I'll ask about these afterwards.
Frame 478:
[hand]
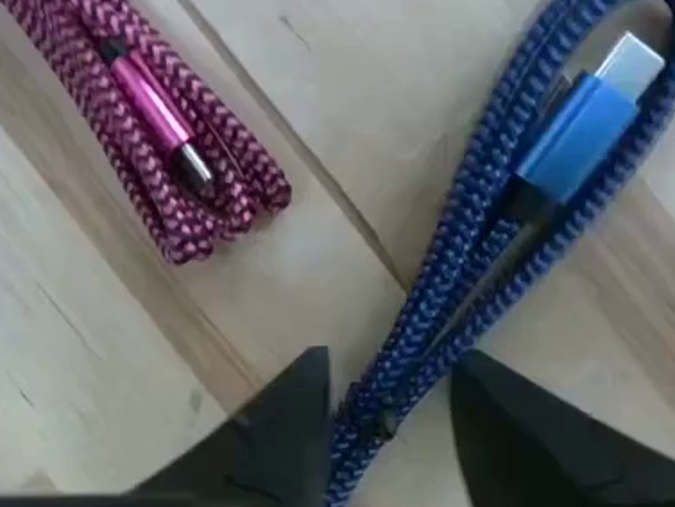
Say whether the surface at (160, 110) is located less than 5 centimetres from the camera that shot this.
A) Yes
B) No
B
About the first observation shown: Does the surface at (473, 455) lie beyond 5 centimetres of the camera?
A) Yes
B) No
A
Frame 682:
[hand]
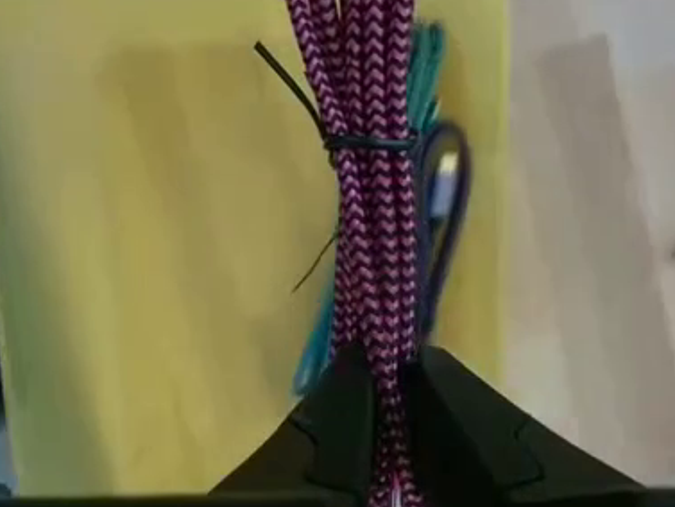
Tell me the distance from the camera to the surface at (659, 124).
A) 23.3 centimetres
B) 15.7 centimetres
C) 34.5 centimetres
A
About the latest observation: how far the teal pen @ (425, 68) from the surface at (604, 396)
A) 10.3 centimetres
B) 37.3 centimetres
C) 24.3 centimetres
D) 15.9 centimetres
D
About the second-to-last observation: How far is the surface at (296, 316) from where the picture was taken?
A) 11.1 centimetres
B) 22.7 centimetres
A
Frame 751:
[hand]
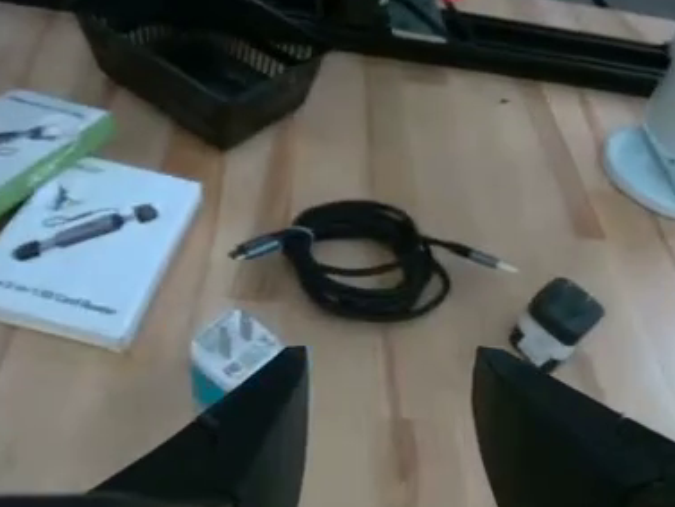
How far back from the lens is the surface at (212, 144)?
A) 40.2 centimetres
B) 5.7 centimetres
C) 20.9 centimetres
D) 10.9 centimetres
A
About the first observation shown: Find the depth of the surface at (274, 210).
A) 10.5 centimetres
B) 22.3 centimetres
A
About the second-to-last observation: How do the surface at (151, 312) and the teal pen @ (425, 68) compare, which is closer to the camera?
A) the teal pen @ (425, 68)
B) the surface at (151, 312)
A
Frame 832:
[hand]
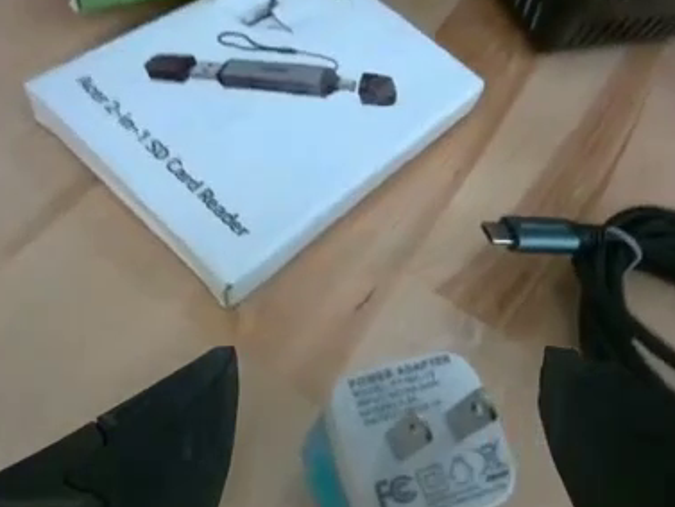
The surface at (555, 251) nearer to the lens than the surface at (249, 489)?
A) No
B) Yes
A
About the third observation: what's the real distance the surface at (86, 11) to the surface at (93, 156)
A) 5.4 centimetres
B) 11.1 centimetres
B
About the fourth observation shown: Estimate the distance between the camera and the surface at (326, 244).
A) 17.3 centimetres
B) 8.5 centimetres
A
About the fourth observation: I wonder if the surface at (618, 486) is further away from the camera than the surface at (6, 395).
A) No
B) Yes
A
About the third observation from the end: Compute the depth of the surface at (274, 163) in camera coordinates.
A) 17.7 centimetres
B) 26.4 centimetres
B
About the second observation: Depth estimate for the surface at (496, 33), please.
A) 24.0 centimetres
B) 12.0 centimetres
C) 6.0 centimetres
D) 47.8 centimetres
A
